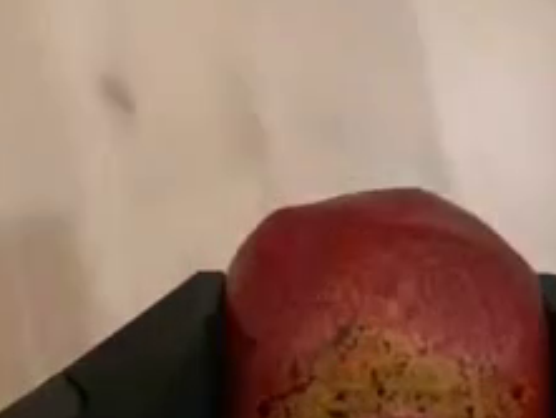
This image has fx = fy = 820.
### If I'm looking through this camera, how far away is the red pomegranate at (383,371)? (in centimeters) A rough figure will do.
9 centimeters.

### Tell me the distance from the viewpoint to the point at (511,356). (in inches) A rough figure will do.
4 inches.

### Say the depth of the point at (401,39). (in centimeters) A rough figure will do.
21 centimeters.

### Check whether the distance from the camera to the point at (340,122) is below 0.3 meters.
Yes.

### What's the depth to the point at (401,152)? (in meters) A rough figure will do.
0.21 meters.

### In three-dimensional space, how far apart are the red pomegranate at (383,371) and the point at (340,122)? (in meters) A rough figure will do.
0.13 meters.

